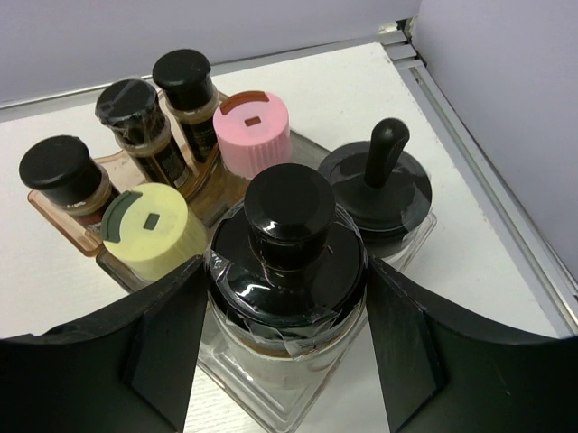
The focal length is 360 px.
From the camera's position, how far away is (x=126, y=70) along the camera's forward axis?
413 mm

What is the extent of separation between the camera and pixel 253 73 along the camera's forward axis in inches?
15.53

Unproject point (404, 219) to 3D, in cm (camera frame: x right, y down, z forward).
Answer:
(5.8, 0.2, 17.4)

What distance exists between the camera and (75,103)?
39.4 cm

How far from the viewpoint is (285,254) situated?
0.346 feet

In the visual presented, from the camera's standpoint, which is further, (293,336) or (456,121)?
(456,121)

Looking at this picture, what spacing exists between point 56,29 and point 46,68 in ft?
0.176

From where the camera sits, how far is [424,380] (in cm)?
8.1

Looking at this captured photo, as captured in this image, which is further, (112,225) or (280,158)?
(280,158)

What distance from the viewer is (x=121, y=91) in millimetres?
235

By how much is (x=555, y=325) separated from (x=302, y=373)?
0.223 meters

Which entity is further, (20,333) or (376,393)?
(20,333)

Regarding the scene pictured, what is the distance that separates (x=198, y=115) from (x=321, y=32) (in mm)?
244

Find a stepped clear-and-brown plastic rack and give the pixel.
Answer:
(56, 216)

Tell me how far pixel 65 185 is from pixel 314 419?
0.702 feet

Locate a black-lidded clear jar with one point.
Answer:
(287, 225)

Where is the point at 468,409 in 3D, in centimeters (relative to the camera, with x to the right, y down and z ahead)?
(3.3, 3.5, 6.4)

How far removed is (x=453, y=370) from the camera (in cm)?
6.7

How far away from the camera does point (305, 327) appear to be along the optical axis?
118 millimetres
